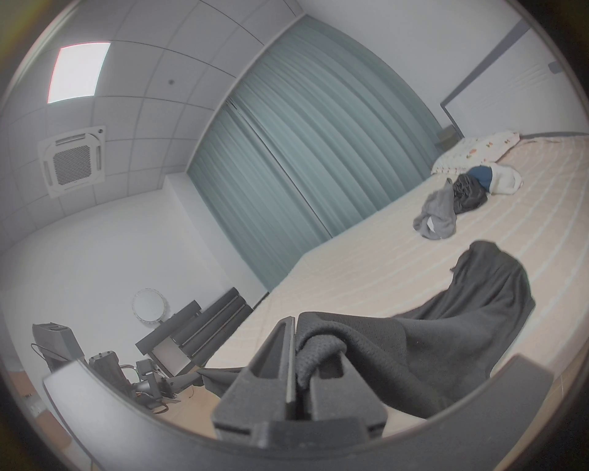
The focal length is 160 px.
what is distance of the spot at pixel (352, 141) to the camera
[feet]
Answer: ~4.7 ft
what is distance of the spot at pixel (189, 166) to the camera
[feet]
Answer: ~8.6 ft
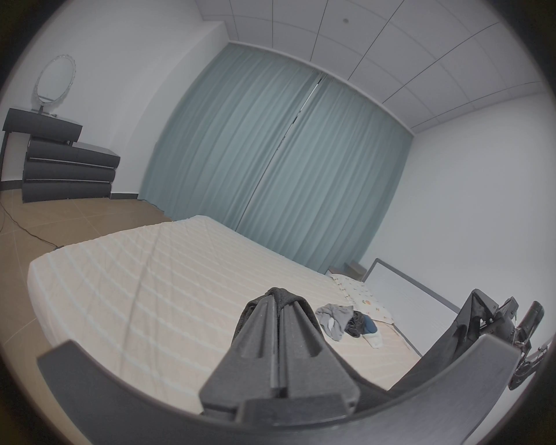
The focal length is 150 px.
what is distance of the spot at pixel (387, 312) to the camera
[feet]
Answer: ~3.3 ft
what is distance of the spot at pixel (180, 198) to the camera
[feet]
Answer: ~5.6 ft
